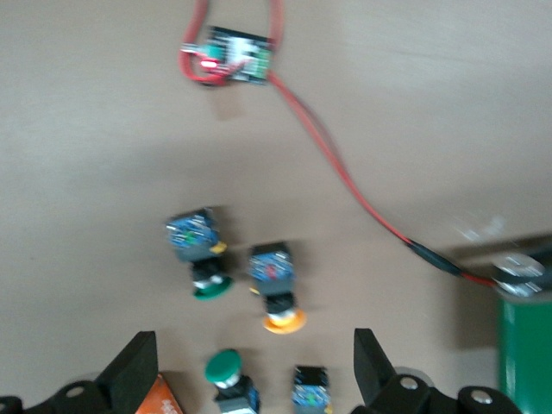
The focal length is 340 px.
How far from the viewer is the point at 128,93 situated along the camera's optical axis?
0.28m

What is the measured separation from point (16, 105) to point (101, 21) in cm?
10.7

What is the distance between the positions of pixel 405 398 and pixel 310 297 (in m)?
0.23

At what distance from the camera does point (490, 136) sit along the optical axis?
0.27 meters

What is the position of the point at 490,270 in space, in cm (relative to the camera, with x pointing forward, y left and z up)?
(30.8, -19.7, -5.5)

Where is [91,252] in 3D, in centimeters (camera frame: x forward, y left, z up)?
(32.7, 18.4, -4.1)

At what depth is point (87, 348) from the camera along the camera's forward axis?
362 millimetres

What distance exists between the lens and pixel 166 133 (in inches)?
11.35

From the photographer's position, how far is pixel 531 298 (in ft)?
0.79

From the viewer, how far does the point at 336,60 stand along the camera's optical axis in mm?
264

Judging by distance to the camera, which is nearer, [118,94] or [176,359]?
[118,94]

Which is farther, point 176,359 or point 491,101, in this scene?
point 176,359

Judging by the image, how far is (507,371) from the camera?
0.872ft

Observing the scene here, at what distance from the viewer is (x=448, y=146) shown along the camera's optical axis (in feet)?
0.91

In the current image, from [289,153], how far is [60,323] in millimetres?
303

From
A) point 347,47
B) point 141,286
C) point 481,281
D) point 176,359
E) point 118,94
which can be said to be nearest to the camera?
point 347,47

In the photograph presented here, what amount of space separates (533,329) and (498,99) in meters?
0.18

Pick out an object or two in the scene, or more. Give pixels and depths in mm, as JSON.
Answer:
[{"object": "green-capped button", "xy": [228, 375], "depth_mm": 323}]
